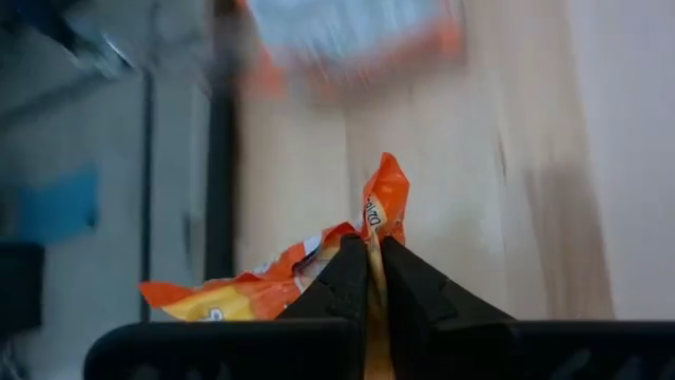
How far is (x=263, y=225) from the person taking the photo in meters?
0.239

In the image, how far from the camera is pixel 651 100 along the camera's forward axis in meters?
0.148

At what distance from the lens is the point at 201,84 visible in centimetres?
27.7

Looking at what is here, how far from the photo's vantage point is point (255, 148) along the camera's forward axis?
0.249 meters

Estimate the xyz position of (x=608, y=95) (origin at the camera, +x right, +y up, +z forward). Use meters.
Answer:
(0.123, 0.045, 0.156)

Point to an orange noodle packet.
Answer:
[237, 293]

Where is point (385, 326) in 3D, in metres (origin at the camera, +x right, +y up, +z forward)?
(0.012, -0.035, 0.089)

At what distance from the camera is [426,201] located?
0.189 m

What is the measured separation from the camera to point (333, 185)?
0.217 meters

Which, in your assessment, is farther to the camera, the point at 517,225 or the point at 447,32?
the point at 447,32

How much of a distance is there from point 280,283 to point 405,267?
46 mm

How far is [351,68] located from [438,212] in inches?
4.21

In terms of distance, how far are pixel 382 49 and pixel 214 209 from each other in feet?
0.522

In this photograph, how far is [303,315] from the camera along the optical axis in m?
0.060

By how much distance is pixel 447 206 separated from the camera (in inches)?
7.22

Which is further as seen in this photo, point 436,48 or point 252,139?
point 252,139

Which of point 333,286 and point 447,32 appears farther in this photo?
point 447,32

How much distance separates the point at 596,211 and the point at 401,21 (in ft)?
0.482
